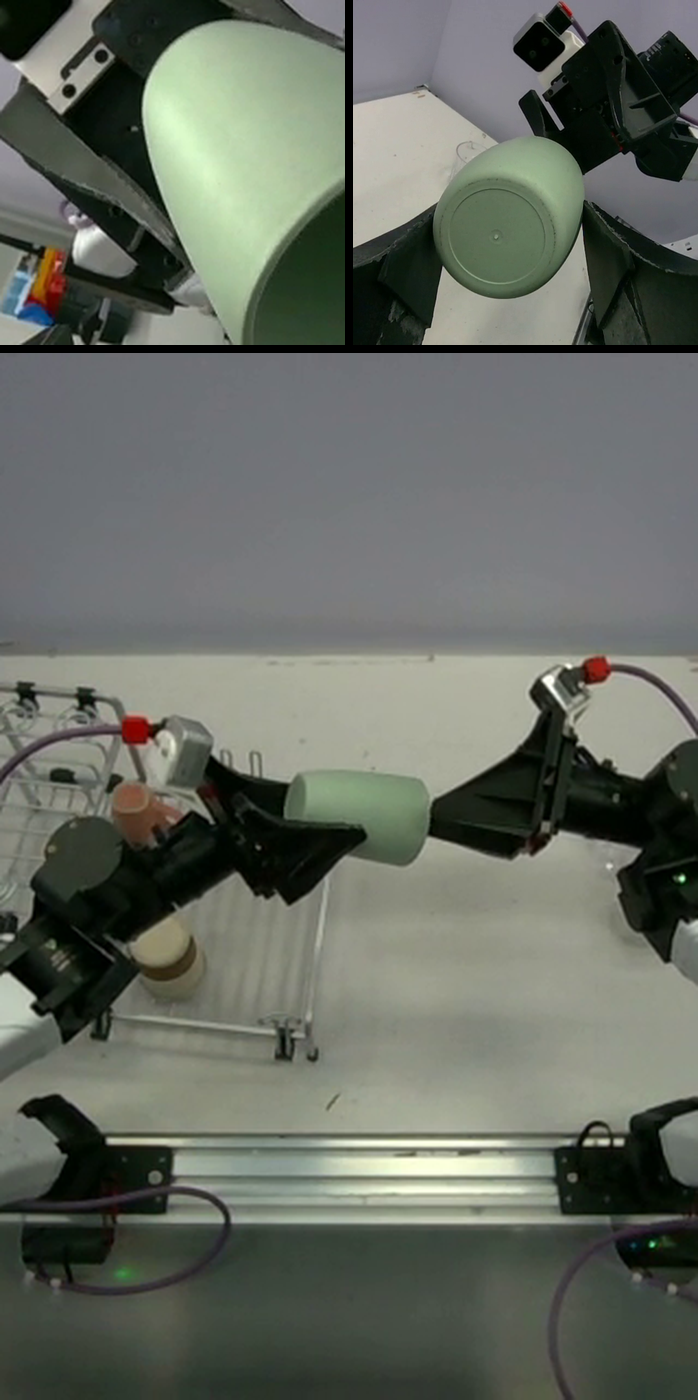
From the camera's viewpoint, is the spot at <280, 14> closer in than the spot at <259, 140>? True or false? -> False
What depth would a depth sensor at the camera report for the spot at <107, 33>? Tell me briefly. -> The depth is 11.2 inches.
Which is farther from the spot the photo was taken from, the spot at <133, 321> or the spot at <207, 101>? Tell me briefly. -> The spot at <133, 321> is more distant.
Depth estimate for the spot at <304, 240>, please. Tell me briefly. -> The camera is 8.3 inches from the spot at <304, 240>.
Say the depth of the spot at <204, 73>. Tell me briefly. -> Roughly 7.4 inches.
